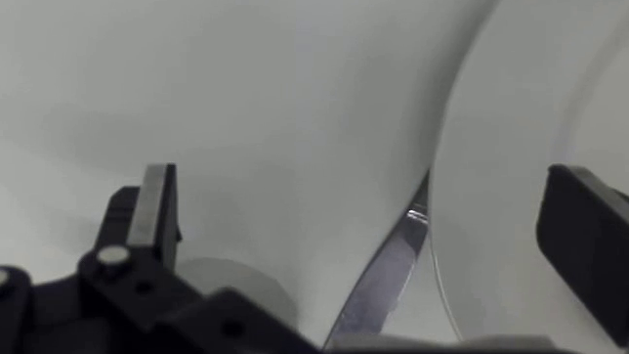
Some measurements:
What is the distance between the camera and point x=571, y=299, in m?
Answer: Point x=571, y=299 has a depth from the camera of 0.251 meters.
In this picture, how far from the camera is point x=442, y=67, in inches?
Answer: Point x=442, y=67 appears at a camera distance of 9.0 inches.
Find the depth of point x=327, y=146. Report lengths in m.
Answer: Point x=327, y=146 appears at a camera distance of 0.240 meters.
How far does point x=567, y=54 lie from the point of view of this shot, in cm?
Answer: The distance between the lens and point x=567, y=54 is 21.0 centimeters.
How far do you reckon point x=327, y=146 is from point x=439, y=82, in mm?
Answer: Straight-line distance, point x=327, y=146 to point x=439, y=82: 44 millimeters.
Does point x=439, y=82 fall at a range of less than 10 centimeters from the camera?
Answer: No
